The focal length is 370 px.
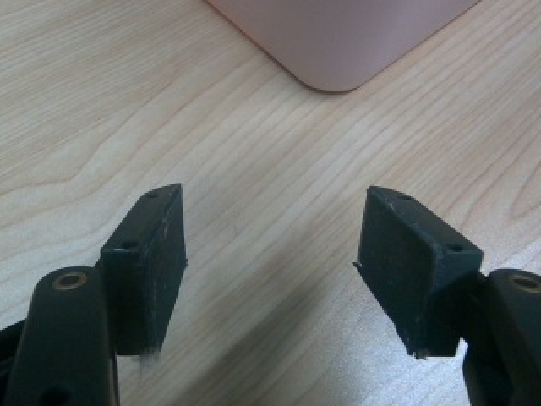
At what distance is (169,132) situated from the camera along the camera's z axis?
148 mm

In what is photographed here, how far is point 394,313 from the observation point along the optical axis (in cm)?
9.0

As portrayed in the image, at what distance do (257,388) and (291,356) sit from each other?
0.014 m

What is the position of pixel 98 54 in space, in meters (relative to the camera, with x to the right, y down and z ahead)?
(-0.079, -0.068, 0.162)

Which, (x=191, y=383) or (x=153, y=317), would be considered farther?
(x=191, y=383)

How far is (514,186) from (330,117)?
0.254 feet

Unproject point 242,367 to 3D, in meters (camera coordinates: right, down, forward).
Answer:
(-0.009, 0.052, 0.115)

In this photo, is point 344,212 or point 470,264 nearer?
point 470,264

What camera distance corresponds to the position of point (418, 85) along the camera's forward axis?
17.1cm

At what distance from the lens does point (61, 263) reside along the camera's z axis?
122mm

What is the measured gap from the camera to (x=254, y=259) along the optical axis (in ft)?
0.426

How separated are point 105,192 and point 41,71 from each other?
70 mm

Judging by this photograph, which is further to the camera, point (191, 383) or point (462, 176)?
point (462, 176)

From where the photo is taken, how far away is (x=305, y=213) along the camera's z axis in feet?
0.456

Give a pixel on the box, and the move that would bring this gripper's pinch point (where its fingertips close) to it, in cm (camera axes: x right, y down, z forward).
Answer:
[338,41], offset (2.5, -6.7, 2.3)

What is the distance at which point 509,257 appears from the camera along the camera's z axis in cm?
14.0

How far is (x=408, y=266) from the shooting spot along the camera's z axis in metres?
0.084

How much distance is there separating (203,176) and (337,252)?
57 millimetres
